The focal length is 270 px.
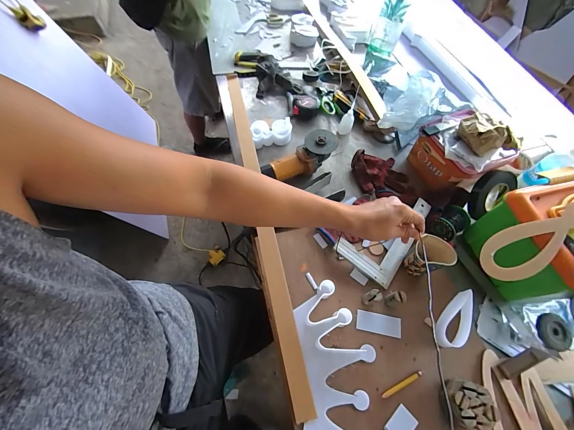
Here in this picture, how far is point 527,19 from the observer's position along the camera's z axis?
161.6cm

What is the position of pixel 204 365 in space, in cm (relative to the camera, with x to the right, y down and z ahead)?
(-14.5, 26.7, 47.1)

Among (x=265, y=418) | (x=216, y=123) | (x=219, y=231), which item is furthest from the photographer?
(x=216, y=123)

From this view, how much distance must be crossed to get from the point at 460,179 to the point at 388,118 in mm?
238

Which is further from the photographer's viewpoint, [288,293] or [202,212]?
[288,293]

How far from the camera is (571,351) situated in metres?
0.568

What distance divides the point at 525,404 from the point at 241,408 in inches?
37.24

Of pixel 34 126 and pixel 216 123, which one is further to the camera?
pixel 216 123

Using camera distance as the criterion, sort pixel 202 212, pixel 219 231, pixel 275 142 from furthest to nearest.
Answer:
pixel 219 231 → pixel 275 142 → pixel 202 212

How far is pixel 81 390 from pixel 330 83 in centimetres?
98.2

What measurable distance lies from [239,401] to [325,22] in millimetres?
1605

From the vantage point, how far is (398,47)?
107.6 centimetres

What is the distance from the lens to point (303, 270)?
0.602 metres

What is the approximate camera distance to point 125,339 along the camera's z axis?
12.58 inches

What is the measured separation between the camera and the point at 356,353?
0.517m

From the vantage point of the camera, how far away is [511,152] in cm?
67.0

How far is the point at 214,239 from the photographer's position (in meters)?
1.392

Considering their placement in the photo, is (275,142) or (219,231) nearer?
(275,142)

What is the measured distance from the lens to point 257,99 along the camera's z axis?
87.4 cm

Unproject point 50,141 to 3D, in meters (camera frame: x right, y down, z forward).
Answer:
(-0.197, -0.061, 0.221)

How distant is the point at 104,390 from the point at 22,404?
74 millimetres

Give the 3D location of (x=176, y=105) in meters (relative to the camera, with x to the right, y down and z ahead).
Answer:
(-0.755, -0.750, 1.823)

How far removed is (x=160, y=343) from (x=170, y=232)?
1107 mm
